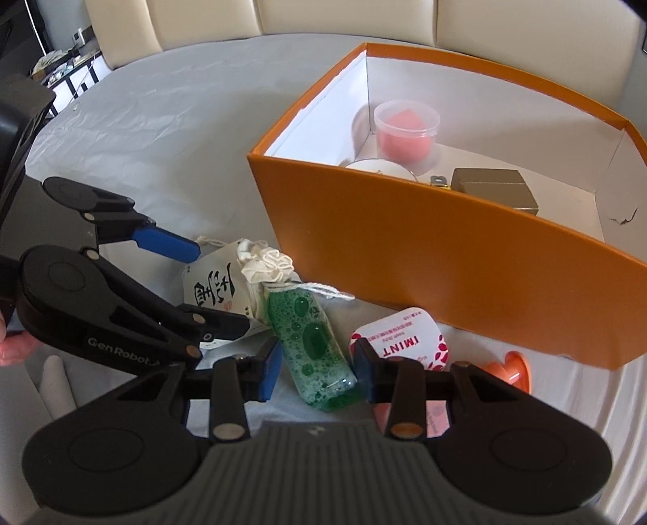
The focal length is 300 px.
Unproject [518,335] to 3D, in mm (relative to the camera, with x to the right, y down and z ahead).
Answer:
(133, 42, 169)

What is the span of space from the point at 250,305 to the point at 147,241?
0.087 metres

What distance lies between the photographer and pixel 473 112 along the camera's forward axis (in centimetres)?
25.0

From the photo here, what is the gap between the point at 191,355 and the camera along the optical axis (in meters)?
0.115

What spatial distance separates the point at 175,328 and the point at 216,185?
0.727 ft

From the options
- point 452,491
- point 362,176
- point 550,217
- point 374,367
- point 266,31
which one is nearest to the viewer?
point 452,491

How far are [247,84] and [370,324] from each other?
48.7cm

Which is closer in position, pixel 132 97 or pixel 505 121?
pixel 505 121

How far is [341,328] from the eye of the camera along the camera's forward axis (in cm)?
20.7

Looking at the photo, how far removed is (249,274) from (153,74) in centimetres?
87.5

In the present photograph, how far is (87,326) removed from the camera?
0.085m

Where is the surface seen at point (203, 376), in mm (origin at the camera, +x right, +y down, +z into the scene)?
(-36, 33, 86)

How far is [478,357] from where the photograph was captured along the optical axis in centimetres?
18.2

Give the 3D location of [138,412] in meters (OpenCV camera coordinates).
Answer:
(-0.042, 0.033, 0.056)

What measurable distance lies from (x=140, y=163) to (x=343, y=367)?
40.4 cm

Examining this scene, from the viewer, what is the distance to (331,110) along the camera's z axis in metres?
0.213

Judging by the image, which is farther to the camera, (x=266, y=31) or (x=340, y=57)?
(x=266, y=31)

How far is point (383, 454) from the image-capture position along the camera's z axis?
0.160ft

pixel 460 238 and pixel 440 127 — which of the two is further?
pixel 440 127

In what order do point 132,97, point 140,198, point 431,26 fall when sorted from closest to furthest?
point 140,198 → point 431,26 → point 132,97

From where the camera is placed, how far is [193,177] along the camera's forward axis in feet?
1.060

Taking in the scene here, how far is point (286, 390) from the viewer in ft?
0.622

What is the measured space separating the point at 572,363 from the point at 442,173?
0.707 feet
